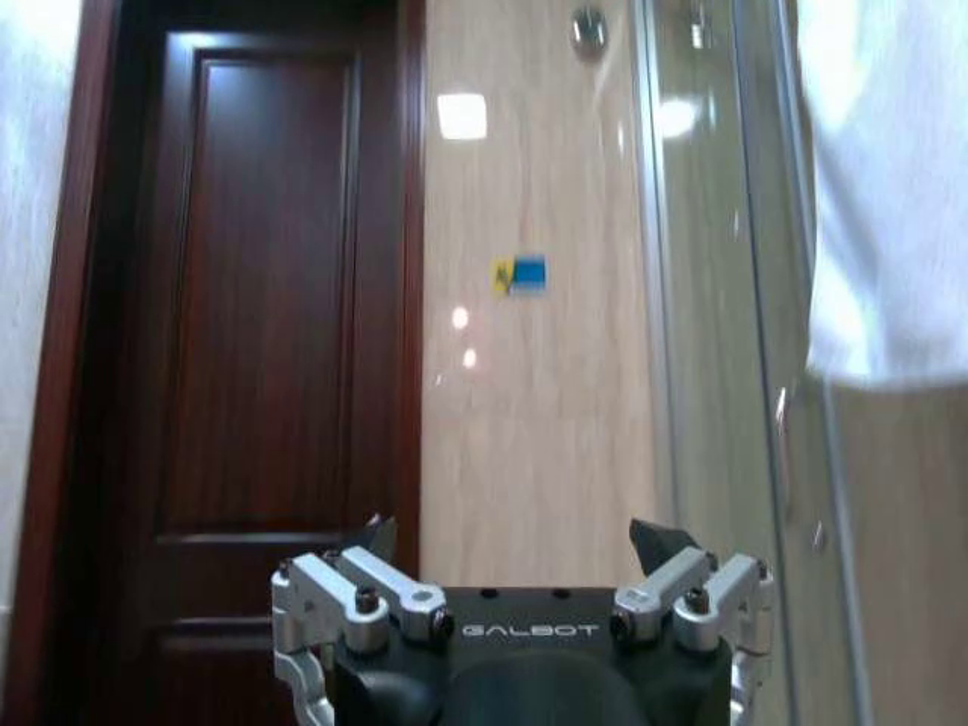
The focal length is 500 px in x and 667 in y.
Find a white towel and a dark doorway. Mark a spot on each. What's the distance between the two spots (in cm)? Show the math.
White towel: pixel (885, 61), depth ≈ 48.3 cm
Dark doorway: pixel (244, 424), depth ≈ 114.3 cm
Offset in the image plane ≈ 101.2 cm
Depth offset = 114.3 − 48.3 = 66.0 cm
Total distance = √(offset in the image plane² + depth offset²) = √(101.2² + 66.0²) = 120.8 cm
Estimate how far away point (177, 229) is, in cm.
121.8
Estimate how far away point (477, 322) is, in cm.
109.9
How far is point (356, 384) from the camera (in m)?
1.163
